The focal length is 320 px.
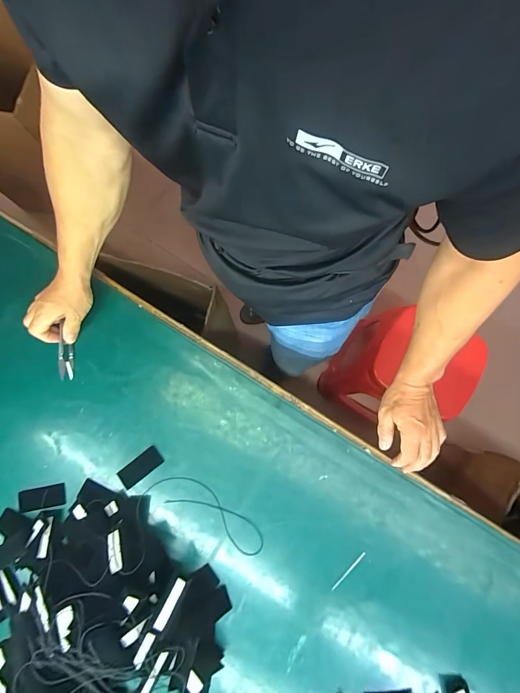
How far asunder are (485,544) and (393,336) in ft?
1.711

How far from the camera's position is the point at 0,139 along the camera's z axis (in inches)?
45.92

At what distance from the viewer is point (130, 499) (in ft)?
1.684

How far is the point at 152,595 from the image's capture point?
1.473ft

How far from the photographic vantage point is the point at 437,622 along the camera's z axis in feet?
1.565

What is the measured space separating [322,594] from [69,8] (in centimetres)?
69.2

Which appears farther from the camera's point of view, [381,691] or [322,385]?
[322,385]

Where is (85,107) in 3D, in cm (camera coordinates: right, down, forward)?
(-17.9, -24.5, 32.7)

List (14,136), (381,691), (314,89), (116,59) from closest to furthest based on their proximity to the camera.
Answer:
1. (314,89)
2. (116,59)
3. (381,691)
4. (14,136)

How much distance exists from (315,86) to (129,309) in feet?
1.654

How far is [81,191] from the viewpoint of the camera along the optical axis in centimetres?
41.4

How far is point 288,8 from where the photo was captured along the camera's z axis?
0.141 m

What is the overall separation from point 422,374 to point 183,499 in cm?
41.8

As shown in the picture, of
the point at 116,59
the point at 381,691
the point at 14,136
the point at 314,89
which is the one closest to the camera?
the point at 314,89

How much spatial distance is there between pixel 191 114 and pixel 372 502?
552mm

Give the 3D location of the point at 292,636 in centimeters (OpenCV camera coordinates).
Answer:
(4.9, 43.8, 48.2)

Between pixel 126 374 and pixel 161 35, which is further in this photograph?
pixel 126 374

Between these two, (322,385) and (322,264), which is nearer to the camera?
(322,264)

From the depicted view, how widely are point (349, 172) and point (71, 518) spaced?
60.1cm

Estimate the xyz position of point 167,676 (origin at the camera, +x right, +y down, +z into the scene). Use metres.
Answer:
(-0.125, 0.445, 0.431)

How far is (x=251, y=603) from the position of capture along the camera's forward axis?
491 millimetres

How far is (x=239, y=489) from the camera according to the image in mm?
518

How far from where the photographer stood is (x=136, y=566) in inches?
17.61
